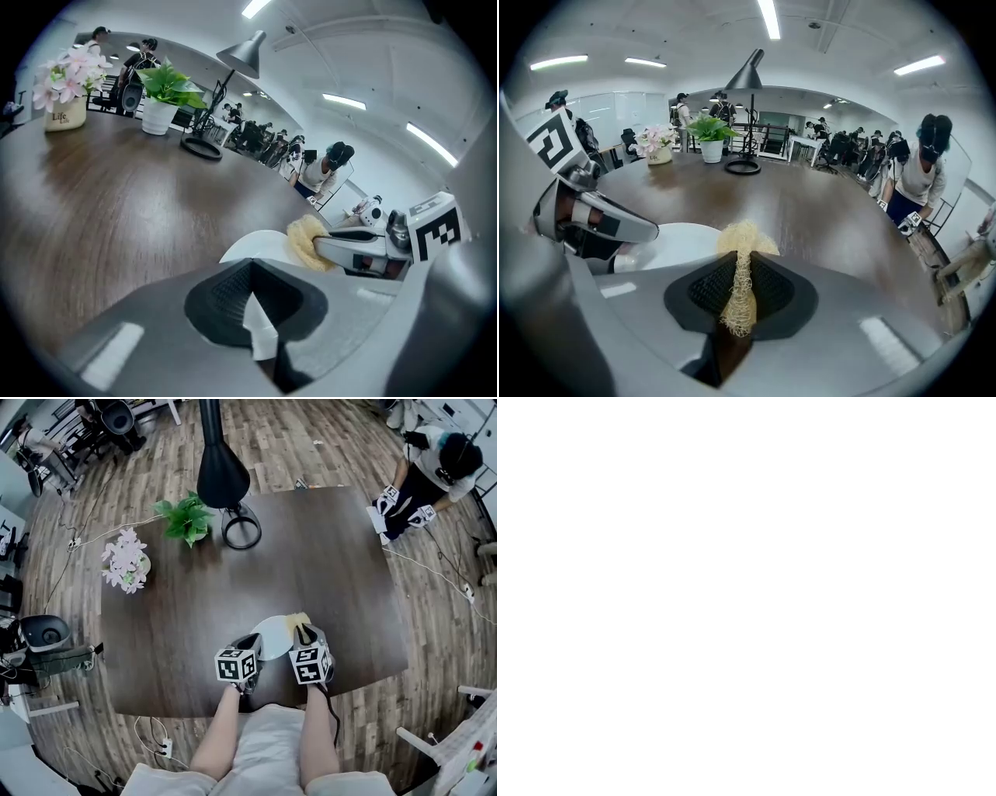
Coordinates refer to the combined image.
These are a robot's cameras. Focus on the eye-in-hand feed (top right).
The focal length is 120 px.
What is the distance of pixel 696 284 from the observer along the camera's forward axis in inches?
2.09

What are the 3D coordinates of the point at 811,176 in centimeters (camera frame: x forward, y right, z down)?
(43.1, 26.1, -7.7)

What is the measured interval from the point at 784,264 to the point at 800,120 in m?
4.786

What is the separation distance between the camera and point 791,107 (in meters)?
3.363

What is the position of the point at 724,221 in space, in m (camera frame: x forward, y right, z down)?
(0.204, -0.038, 0.046)

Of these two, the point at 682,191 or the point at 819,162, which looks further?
the point at 819,162

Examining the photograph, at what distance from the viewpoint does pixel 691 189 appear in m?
0.289

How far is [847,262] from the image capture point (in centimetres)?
13.4

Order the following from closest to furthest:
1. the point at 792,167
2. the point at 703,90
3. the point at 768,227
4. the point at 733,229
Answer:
the point at 733,229, the point at 768,227, the point at 792,167, the point at 703,90

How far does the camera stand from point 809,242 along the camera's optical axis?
17.1cm

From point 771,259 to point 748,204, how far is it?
0.556ft

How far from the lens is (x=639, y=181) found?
315 mm

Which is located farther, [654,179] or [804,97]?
[804,97]

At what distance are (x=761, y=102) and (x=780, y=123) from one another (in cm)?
101.7

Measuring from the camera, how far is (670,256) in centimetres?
13.0

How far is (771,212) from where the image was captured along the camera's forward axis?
0.231 meters

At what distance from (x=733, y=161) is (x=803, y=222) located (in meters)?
0.363
